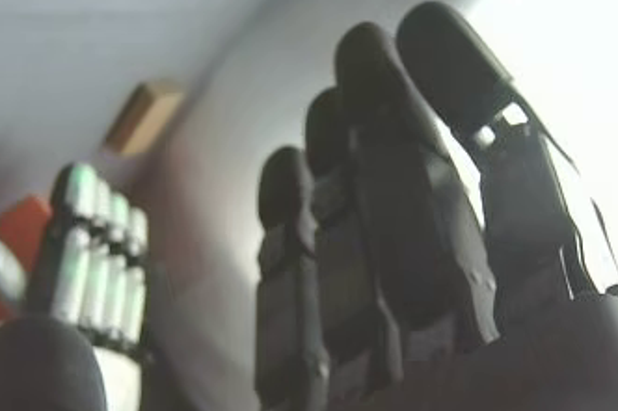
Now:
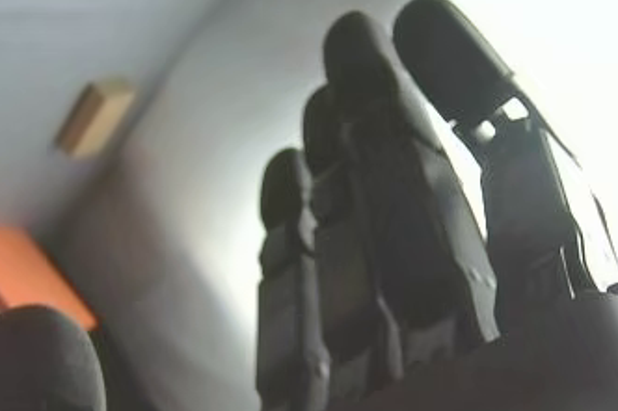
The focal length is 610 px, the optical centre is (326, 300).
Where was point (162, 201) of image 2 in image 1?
[204, 200]
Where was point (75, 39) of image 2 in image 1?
[131, 40]
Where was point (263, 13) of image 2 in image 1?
[309, 14]
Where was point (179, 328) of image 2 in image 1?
[217, 325]
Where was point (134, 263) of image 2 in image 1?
[174, 261]
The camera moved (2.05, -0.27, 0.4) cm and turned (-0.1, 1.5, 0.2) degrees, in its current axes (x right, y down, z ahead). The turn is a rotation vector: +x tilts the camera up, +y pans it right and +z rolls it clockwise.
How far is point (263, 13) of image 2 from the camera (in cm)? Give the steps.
In image 1: (309, 14)
Lens distortion: small
Corrected for the turn = (309, 14) rotated by (0.1, -1.5, -0.2) degrees = (292, 12)
Disparity in x = 292 − 263 = 29 px
Pixels from centre = 292 − 326 = -34 px
Depth = (focal length × move right − pixels from centre × move ahead) ÷ disparity = (610 × 2.05 − (-34) × 0.4) ÷ 29 = (1250.5 − (-13.6)) ÷ 29 = 1264.1 ÷ 29 = 43.6 cm
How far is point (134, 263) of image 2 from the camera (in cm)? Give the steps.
In image 1: (174, 261)
Lens distortion: small
Corrected for the turn = (174, 261) rotated by (0.1, -1.5, -0.2) degrees = (157, 260)
Disparity in x = 157 − 134 = 23 px
Pixels from centre = 157 − 326 = -169 px
Depth = (focal length × move right − pixels from centre × move ahead) ÷ disparity = (610 × 2.05 − (-169) × 0.4) ÷ 23 = (1250.5 − (-67.6)) ÷ 23 = 1318.1 ÷ 23 = 57.3 cm
